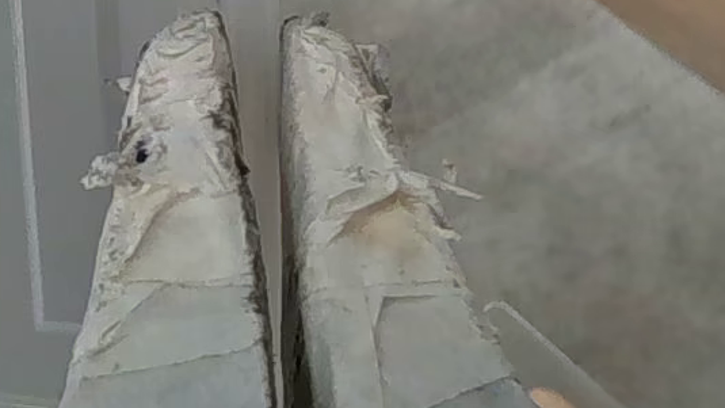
Not the pixel distance, the real one: how far is pixel (667,344) from pixel (556,134) in mm?

238 mm

Could you estimate how far pixel (503,266) is from the camera in mm?

858 mm

From this vantage point, how far off is pixel (556,134) in mm?

960 mm

